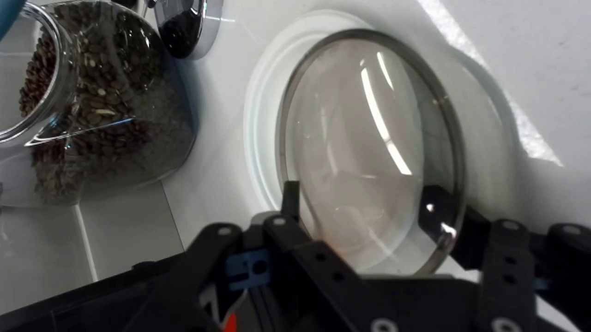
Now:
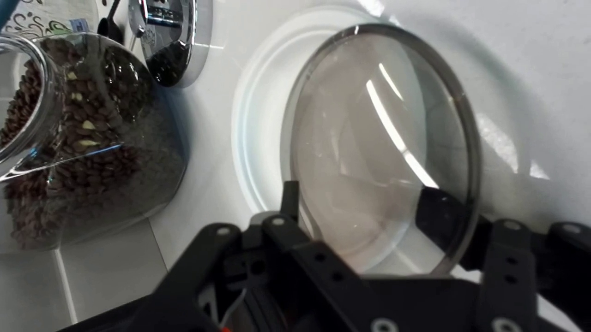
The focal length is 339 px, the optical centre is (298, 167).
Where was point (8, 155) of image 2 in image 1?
[31, 123]
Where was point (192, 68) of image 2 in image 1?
[203, 41]
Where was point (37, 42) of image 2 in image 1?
[50, 9]
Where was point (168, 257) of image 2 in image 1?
[178, 218]
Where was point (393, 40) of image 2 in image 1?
[392, 53]
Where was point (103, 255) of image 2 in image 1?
[118, 211]
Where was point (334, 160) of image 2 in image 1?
[329, 158]
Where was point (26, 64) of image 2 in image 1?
[41, 29]
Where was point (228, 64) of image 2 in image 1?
[237, 44]
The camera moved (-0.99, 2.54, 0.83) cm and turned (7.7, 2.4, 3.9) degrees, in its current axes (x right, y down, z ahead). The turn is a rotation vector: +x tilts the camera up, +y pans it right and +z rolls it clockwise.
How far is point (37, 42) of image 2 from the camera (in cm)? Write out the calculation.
Same point in image 1: (50, 9)
Lens distortion: small
Without the rotation = (50, 9) rotated by (-7.7, -2.4, -3.9) degrees = (32, 74)
Parallax in y = 74 - 42 = 32 px
Pixels from centre = 74 - 167 = -93 px
Depth = (focal length * move down - pixels from centre * move ahead) / parallax = (339 * 2.54 - (-93) * 0.83) / 32 = (861.06 - (-77.19)) / 32 = 938.25 / 32 = 29.3 cm
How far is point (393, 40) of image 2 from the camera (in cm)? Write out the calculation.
Same point in image 1: (392, 53)
Lens distortion: small
Without the rotation = (392, 53) rotated by (-7.7, -2.4, -3.9) degrees = (368, 97)
Parallax in y = 97 - 40 = 57 px
Pixels from centre = 97 - 167 = -70 px
Depth = (focal length * move down - pixels from centre * move ahead) / parallax = (339 * 2.54 - (-70) * 0.83) / 57 = (861.06 - (-58.1)) / 57 = 919.16 / 57 = 16.1 cm
